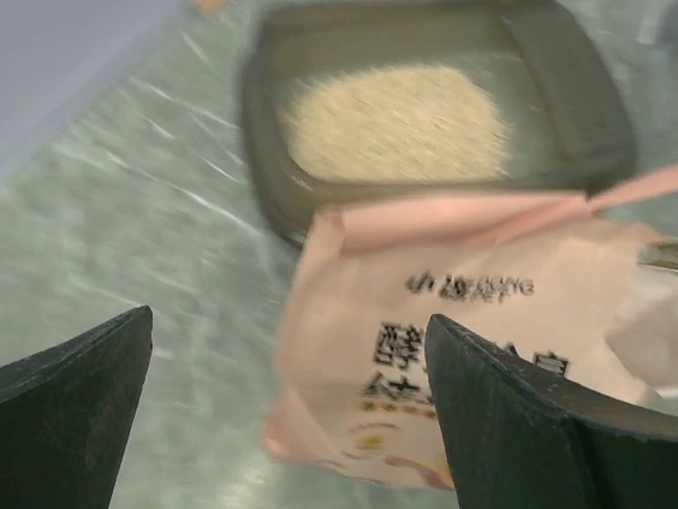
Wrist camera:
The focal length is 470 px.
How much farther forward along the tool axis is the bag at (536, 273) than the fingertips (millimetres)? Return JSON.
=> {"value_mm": 63}
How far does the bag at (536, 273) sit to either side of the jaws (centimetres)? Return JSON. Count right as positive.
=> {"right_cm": 11.7}
